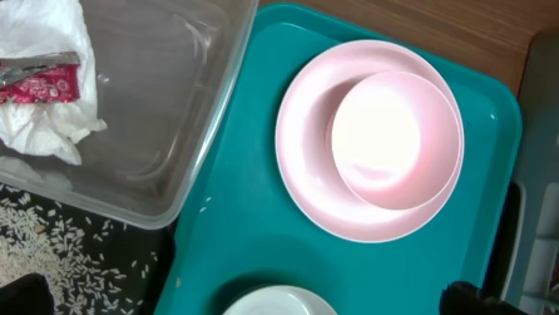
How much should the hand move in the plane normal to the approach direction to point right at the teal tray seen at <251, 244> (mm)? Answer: It's 3 mm right and 169 mm down.
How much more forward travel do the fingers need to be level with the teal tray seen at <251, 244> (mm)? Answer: Roughly 231 mm.
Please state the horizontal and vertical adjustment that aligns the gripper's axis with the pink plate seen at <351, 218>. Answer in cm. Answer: Go 9.6 cm right and 15.1 cm down.
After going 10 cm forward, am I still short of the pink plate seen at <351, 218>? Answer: yes
